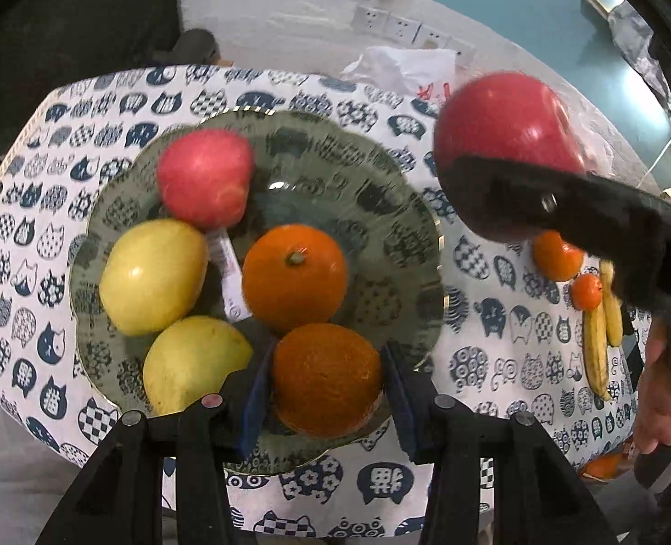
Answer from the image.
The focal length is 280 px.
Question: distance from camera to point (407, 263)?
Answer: It's 8.1 inches away.

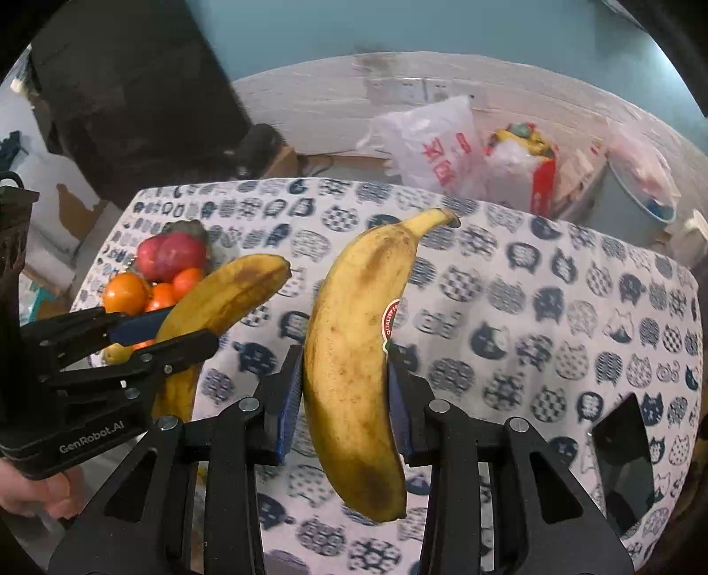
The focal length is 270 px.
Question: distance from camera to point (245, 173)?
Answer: It's 32.9 inches away.

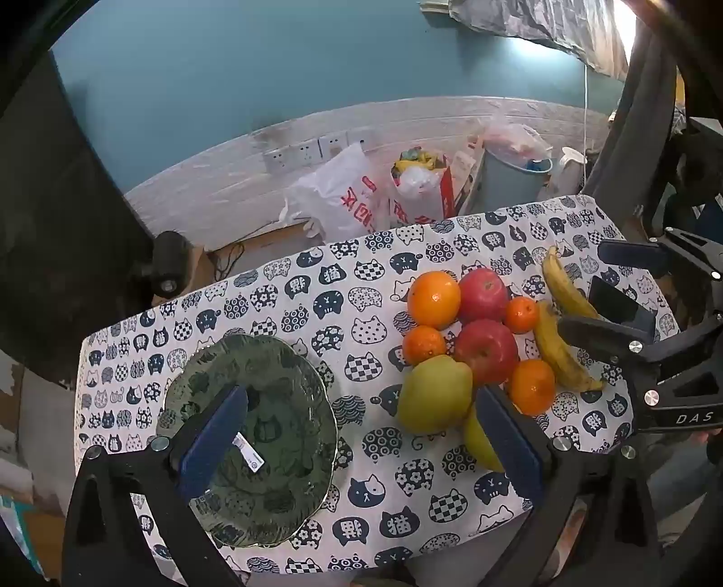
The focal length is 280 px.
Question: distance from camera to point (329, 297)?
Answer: It's 13.8 inches away.

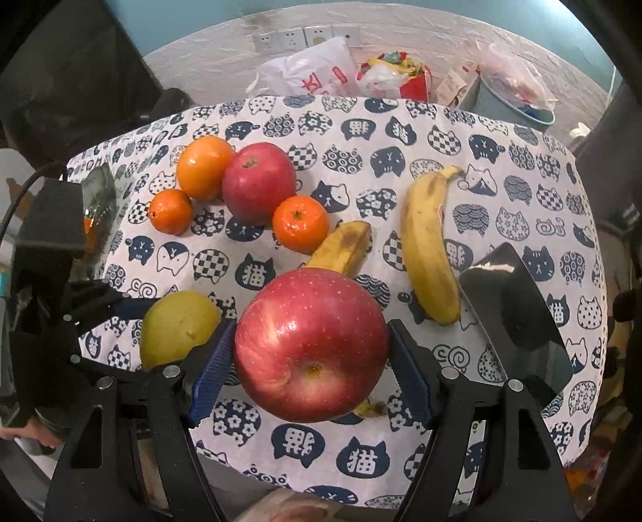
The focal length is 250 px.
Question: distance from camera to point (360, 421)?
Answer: It's 6.1 inches away.

